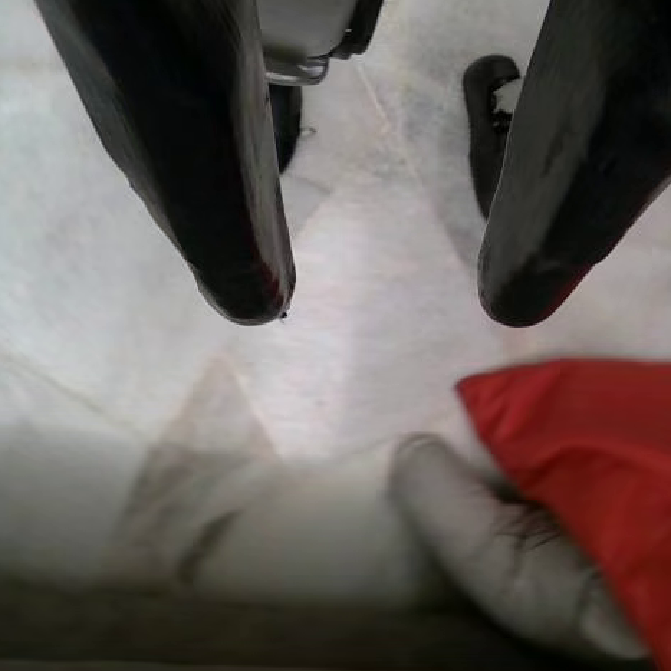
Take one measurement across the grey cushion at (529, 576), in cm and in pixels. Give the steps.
Actual size ≈ 29.3 cm
Endpoints: (398, 445), (610, 657)
Apparent size = √((610 - 398)² + (657 - 445)²) = 300 px
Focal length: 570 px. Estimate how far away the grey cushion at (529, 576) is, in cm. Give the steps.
Depth = focal length · actual size / apparent size = 570 · 29.3 / 300 = 55.7 cm
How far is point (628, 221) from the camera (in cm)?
6.7
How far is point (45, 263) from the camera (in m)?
0.57
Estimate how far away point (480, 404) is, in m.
0.65
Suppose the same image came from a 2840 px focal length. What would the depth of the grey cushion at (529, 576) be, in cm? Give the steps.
Depth = focal length · actual size / apparent size = 2840 · 29.3 / 300 = 277.4 cm
